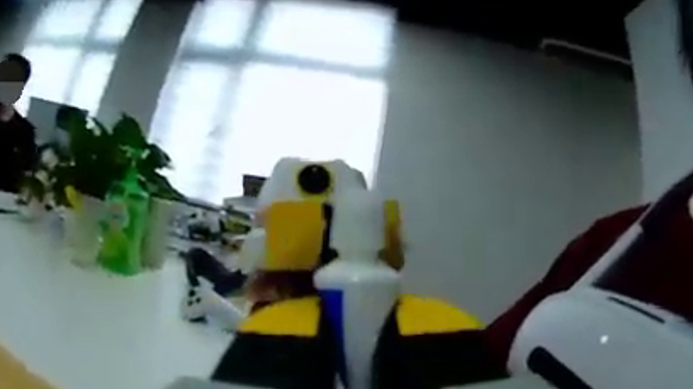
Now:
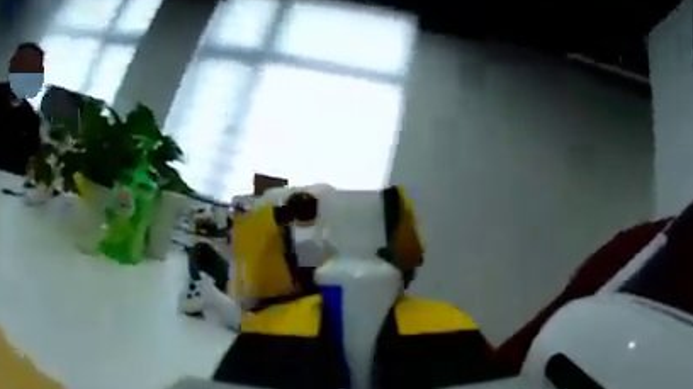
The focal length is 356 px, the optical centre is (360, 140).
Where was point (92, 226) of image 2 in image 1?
[88, 240]
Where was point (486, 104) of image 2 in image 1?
[468, 93]
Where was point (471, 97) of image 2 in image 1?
[452, 87]
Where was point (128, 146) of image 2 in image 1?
[116, 158]
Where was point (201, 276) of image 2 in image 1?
[199, 281]
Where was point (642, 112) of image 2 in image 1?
[625, 93]
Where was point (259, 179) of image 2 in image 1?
[248, 180]
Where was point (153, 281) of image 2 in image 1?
[151, 289]
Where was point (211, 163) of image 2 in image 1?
[198, 167]
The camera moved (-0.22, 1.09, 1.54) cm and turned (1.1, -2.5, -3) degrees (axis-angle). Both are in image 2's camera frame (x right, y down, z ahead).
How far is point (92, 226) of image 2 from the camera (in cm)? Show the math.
Match in image 1: (88, 240)
Lens distortion: too large to triangulate
Depth by eye ≈ 56.1 cm
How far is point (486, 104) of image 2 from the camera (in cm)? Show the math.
Match in image 1: (468, 93)
Lens distortion: small
Without the rotation = (468, 93) rotated by (-1.1, 2.5, 3) degrees = (487, 105)
Disparity in x = 487 - 486 = 1 px, too small to triangulate
Depth by eye ≈ 251.3 cm
